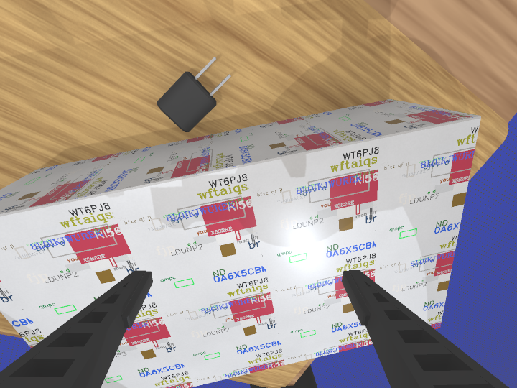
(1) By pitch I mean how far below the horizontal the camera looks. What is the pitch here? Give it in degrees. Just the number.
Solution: 64
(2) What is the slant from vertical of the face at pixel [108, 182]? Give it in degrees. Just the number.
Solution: 0
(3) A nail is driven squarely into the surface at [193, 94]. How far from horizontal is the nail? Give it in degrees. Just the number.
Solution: 90
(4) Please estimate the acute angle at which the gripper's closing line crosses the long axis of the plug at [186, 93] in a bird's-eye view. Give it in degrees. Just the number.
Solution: 43
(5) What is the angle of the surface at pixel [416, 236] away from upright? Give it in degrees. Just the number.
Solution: 90
